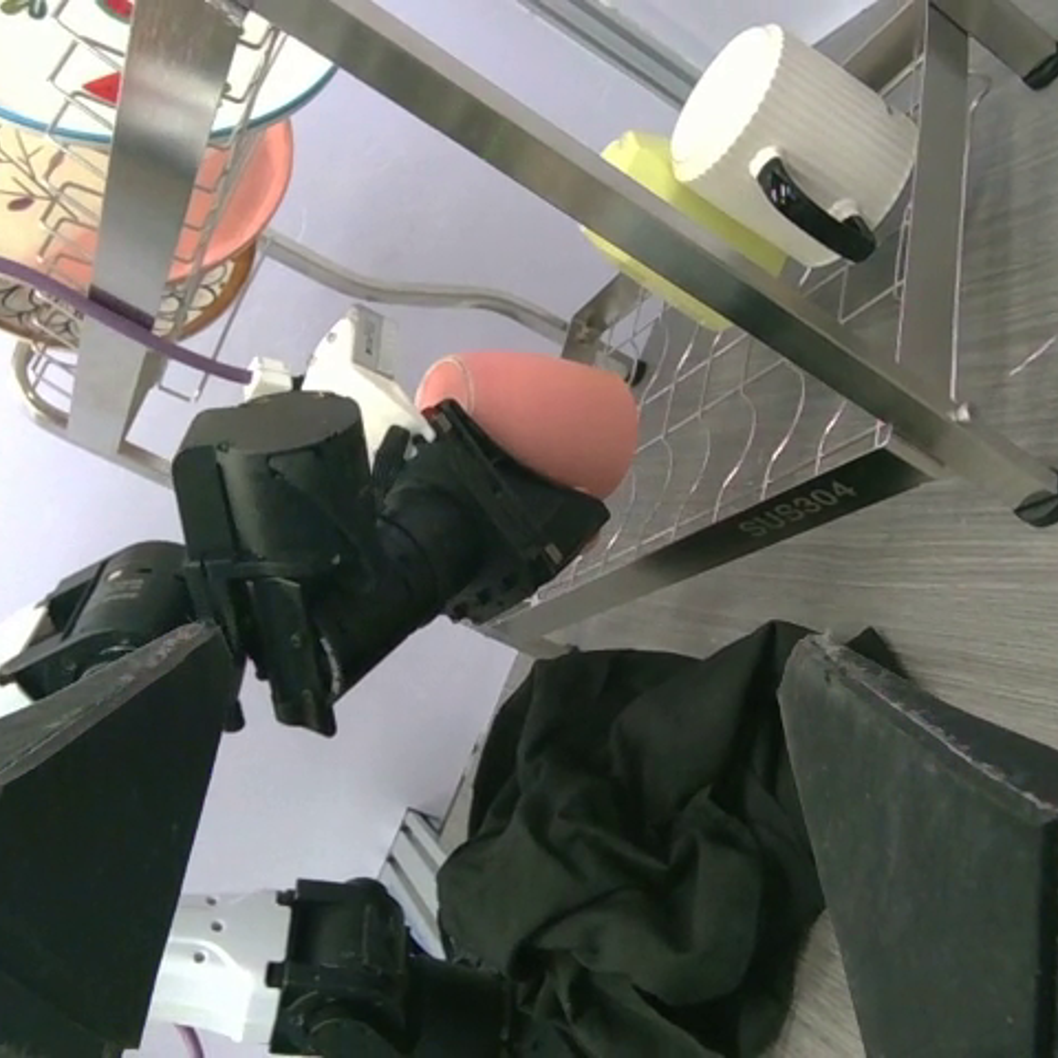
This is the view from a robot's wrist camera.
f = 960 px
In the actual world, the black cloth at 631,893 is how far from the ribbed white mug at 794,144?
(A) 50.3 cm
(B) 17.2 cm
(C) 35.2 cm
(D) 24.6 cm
(C) 35.2 cm
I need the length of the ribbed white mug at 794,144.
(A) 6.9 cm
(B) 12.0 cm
(B) 12.0 cm
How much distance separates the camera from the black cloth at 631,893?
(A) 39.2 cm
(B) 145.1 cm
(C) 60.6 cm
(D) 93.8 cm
(A) 39.2 cm
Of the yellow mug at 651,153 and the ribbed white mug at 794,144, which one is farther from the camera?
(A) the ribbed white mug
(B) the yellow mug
(B) the yellow mug
